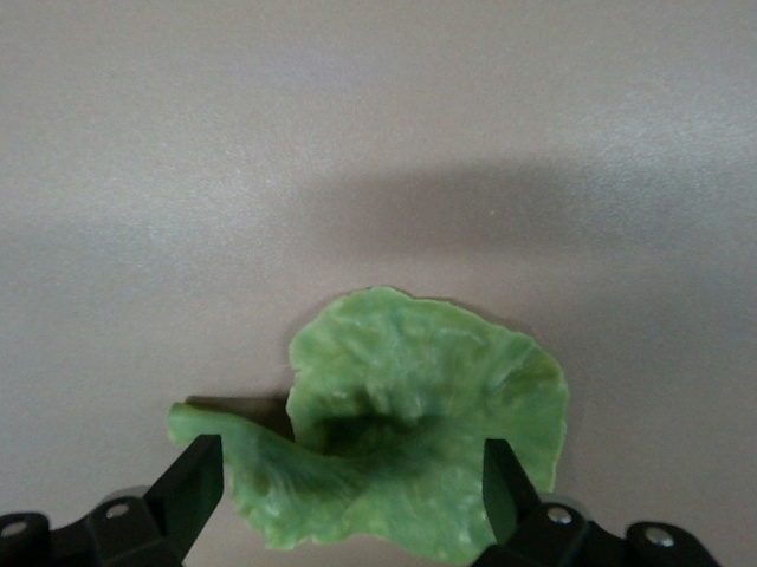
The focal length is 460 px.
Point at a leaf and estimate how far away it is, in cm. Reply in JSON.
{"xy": [413, 436], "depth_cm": 17.1}
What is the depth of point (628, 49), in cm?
15.5
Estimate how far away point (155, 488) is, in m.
0.12
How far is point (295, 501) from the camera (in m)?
0.16
